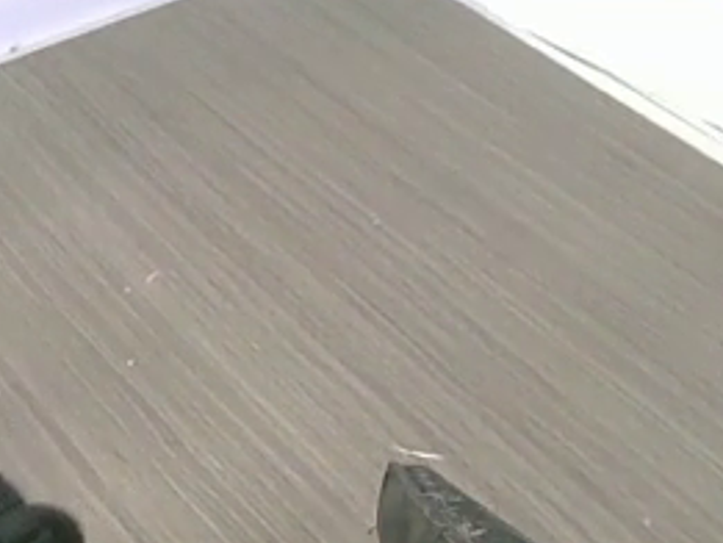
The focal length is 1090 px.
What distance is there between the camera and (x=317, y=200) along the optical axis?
0.687 m

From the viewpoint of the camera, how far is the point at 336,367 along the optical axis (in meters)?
0.588

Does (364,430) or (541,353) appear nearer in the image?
(364,430)

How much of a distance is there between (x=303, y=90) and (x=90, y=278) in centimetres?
23.3

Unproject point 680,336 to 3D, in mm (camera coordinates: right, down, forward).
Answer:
(174, 38, 639)

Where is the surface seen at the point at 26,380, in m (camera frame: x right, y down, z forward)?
(-0.176, 0.057, 0.552)

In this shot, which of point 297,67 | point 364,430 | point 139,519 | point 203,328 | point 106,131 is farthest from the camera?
point 297,67

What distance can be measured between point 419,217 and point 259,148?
0.117 m

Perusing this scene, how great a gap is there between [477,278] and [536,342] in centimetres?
5.5

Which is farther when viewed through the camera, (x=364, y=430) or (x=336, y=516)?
(x=364, y=430)

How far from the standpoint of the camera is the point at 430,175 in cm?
71.8

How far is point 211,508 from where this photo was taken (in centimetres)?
51.1

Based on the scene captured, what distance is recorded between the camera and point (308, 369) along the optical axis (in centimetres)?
58.4

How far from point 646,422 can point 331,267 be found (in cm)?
19.2

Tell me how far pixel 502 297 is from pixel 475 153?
133mm

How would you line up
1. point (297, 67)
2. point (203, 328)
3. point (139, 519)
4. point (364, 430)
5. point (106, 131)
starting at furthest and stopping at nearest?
point (297, 67)
point (106, 131)
point (203, 328)
point (364, 430)
point (139, 519)

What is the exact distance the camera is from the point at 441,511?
0.391 feet

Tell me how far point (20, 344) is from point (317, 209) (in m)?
0.206

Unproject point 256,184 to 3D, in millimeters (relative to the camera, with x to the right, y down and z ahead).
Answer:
(-68, -55, 691)

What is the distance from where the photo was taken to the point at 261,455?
0.539 metres

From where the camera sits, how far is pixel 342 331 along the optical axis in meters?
0.607

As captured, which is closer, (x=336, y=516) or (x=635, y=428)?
(x=336, y=516)

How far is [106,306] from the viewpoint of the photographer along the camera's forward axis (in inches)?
23.55
